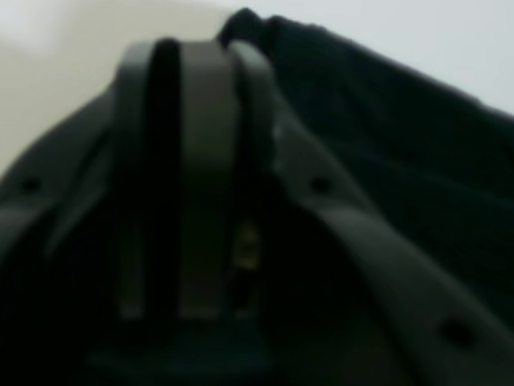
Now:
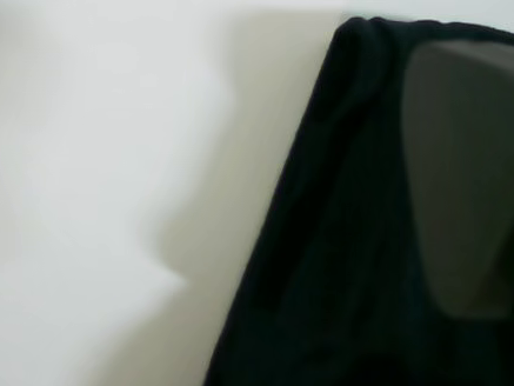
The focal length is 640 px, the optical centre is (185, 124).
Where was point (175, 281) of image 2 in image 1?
hidden
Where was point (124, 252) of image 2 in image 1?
out of view
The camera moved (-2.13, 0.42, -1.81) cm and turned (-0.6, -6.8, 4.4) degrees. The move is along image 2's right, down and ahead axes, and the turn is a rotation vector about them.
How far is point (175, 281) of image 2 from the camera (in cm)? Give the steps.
Same point in image 1: hidden, so can't triangulate
Estimated depth ≈ 20.6 cm
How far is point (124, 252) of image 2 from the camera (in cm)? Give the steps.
Same point in image 1: out of view, so can't triangulate
Estimated depth ≈ 21.1 cm
